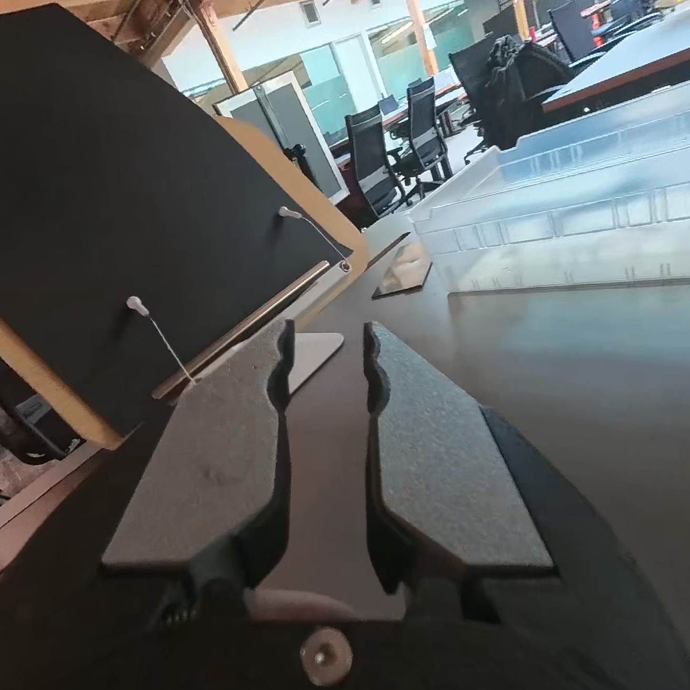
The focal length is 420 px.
Would the surface at column 115, row 242 be more than 77 centimetres from the camera in this shot?
No.
What's the camera depth reading for the surface at column 41, row 420 in cm? A rough figure will do.
153 centimetres.
Which is nearer to the camera, would you say: the surface at column 335, row 554 or the surface at column 127, row 71?
The surface at column 335, row 554.
Check whether the distance from the camera to the surface at column 23, row 316 exceeds 16 centimetres.
Yes.
From where this photo was taken, how far away is the surface at column 15, row 171 in cm? A rough figure will do.
35 centimetres.
What's the as-the-crow-flies distance from the surface at column 335, row 554 to the surface at column 15, row 171 in cm? A rough figure will do.
39 centimetres.
